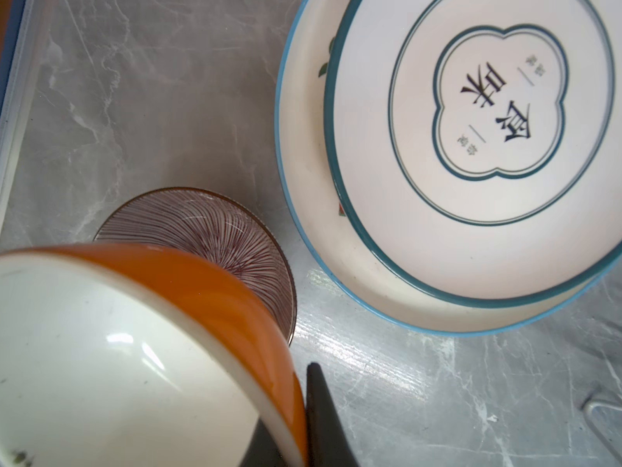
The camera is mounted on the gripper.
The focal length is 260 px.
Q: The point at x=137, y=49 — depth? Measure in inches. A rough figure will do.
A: Looks like 6 in.
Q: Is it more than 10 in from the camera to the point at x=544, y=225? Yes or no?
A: No
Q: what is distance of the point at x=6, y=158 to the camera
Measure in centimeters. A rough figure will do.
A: Approximately 17 cm.
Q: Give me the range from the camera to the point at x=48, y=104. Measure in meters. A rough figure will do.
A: The point at x=48, y=104 sits about 0.17 m away.
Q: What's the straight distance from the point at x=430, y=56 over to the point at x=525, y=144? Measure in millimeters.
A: Straight line: 67 mm.
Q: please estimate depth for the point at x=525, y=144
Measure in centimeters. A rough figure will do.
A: That's 14 cm.
